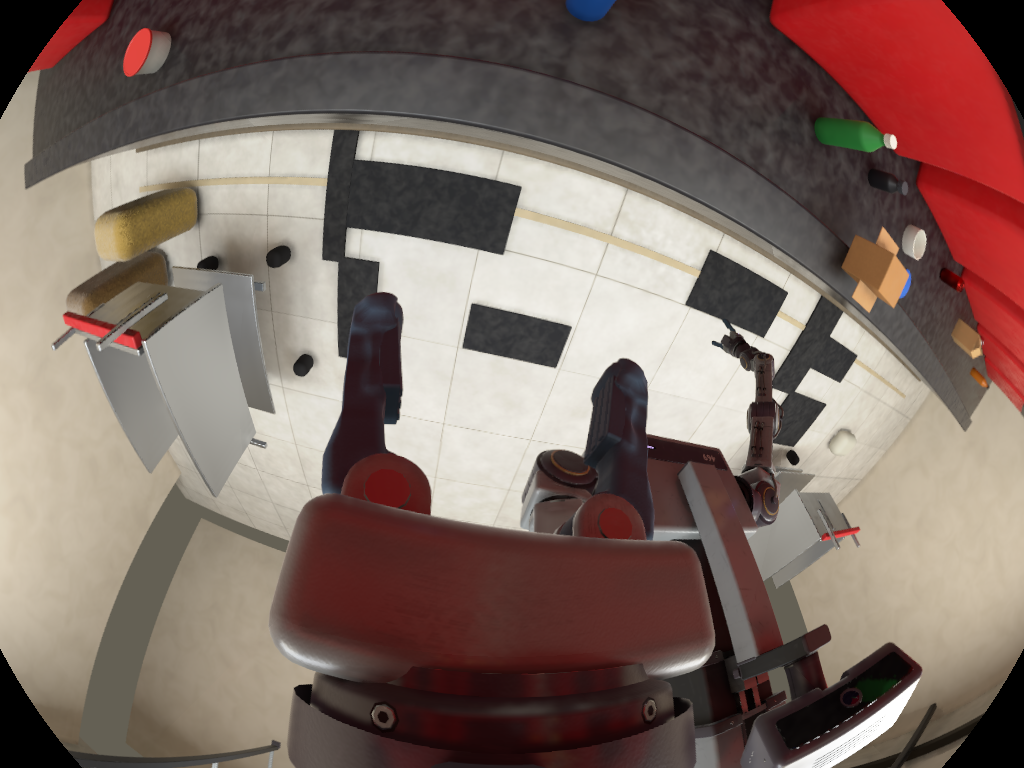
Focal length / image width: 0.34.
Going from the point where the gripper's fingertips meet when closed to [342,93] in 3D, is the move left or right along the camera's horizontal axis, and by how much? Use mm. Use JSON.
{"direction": "left", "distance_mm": 325}

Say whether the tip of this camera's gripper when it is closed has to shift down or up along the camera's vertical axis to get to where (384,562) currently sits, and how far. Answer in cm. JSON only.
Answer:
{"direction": "down", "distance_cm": 3.6}

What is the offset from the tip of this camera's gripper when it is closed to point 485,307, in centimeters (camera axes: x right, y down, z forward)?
(-13.4, -38.1, 163.5)

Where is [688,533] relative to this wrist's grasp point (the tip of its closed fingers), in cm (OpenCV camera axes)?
(26.2, 23.3, 31.2)

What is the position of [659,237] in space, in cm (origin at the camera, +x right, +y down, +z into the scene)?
(73.9, -73.4, 152.7)

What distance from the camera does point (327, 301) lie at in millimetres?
1727

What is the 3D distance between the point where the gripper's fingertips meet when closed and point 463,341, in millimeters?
1791

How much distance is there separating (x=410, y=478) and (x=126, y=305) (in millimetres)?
1798

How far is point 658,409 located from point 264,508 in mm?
4181

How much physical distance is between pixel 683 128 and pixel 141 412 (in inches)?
92.95

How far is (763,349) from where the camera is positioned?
6.236ft

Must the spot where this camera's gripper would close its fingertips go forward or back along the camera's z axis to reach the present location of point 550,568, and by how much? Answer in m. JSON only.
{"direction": "back", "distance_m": 0.076}

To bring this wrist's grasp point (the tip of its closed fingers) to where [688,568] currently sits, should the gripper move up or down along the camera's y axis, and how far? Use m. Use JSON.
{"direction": "down", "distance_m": 0.046}

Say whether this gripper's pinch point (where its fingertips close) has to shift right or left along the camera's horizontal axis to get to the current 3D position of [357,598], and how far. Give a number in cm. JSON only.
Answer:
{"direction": "left", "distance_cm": 1.7}

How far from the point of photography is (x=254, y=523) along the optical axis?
11.264ft

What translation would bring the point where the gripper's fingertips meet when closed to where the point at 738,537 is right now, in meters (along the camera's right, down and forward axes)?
(0.316, 0.225, 0.255)

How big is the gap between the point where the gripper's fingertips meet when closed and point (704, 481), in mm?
470

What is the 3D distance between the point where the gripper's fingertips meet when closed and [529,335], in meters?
1.753

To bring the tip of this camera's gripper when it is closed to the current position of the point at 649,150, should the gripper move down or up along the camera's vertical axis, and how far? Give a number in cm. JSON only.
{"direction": "up", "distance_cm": 43.8}

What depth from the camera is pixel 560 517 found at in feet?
1.217
